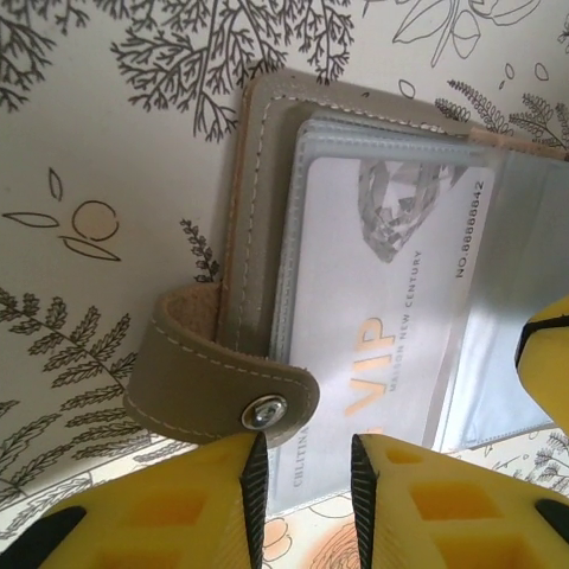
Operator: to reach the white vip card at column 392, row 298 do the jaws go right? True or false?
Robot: true
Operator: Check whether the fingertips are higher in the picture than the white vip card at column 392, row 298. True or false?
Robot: false
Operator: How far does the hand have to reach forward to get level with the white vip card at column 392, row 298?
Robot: 3.2 cm
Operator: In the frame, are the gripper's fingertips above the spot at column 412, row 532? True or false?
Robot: true
